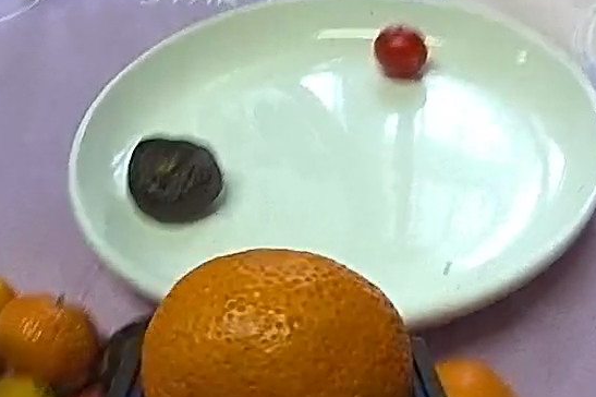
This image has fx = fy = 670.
Rotate this picture by 180°. Which side is the dark wrinkled fruit seen at (x=175, y=175) on relative to the big orange seen at (x=278, y=367), left or right? Right
With pixel x growing to the right, is the x of the dark wrinkled fruit seen at (x=175, y=175) minus the x of the big orange seen at (x=278, y=367) positive or negative? Negative
Assuming the big orange seen at (x=278, y=367) and the dark wrinkled fruit seen at (x=175, y=175) were identical in real size, which would cover fewer pixels, the big orange seen at (x=278, y=367) or the dark wrinkled fruit seen at (x=175, y=175)? The dark wrinkled fruit
Which of the big orange seen at (x=278, y=367) or the dark wrinkled fruit seen at (x=175, y=175) could a straight wire from the camera reach only using the longer length? The dark wrinkled fruit
